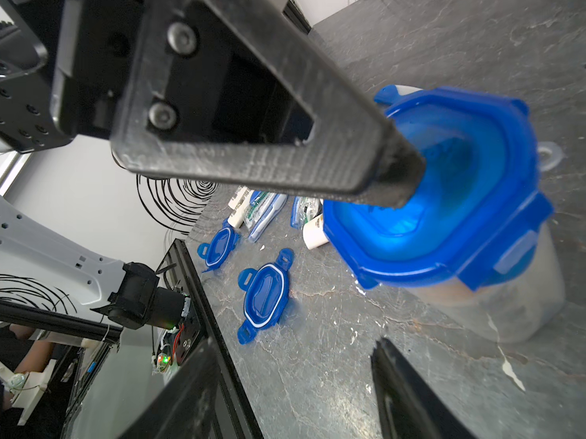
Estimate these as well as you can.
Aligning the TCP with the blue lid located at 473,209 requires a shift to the right.
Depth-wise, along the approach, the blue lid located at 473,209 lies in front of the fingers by 1.2 cm.
